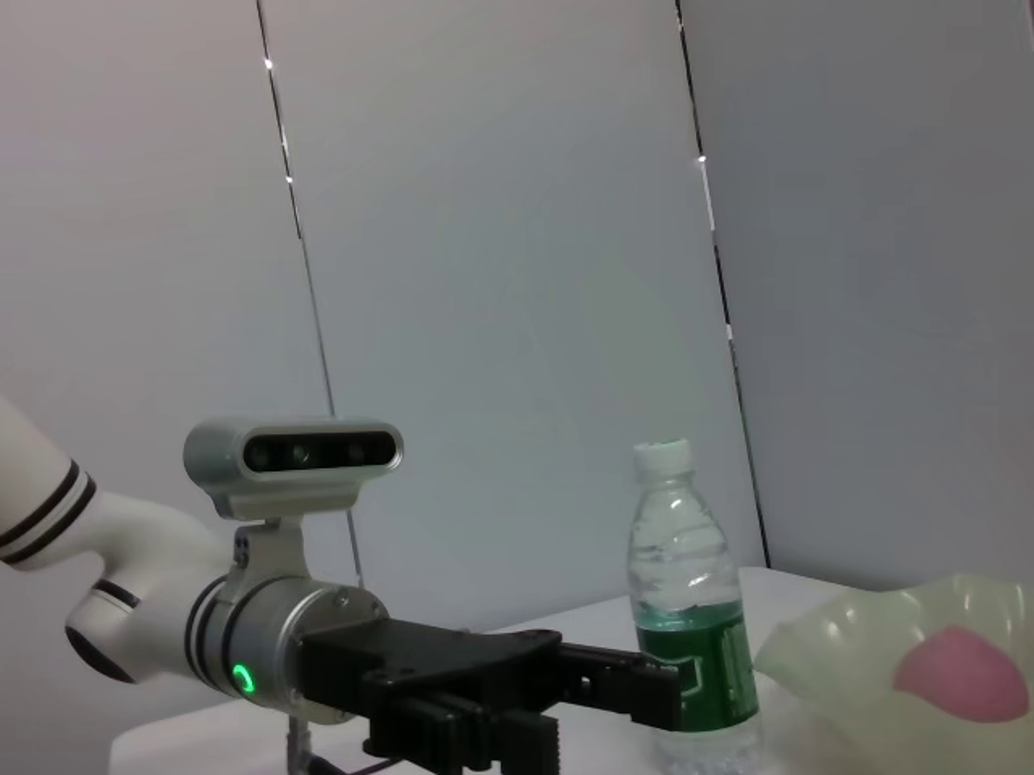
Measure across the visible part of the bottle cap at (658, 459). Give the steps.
Real size ≈ 3.0 cm
Edges: (636, 462), (692, 456)
Size in the image = √((692 − 636)² + (462 − 456)²) = 56 px
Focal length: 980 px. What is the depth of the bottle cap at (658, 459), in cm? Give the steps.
Distance = focal length × real size / size in the image = 980 × 3.0 / 56 = 52.5 cm
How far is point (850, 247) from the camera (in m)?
0.794
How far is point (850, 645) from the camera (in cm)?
58.0
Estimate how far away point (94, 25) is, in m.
0.806
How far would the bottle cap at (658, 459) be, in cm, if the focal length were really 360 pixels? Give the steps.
Distance = focal length × real size / size in the image = 360 × 3.0 / 56 = 19.3 cm
